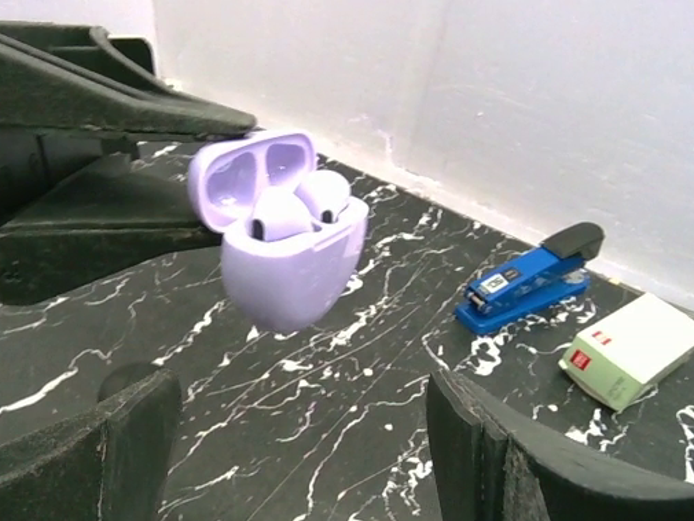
Assuming the camera doesn't move, which way should the blue stapler be pushed sideways so it sits in the horizontal centre of the image?

left

If the robot picked up the lavender oval charging case located at <286, 282> and set it down at the white box located at <628, 351>, would the object move farther from the camera or closer to the camera?

farther

Left or right: which way does the lavender oval charging case located at <286, 282> travel to reach the blue stapler in this shot?

right

Does the white box located at <628, 351> have to move left or right to be centred horizontally in the picture?

left

one word, left or right: which side of the white box located at <628, 351> is the lavender earbud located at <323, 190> on in the picture?

left

Please state whether the lavender earbud is down or up from the lavender oval charging case located at <286, 282> in the image frame.

up

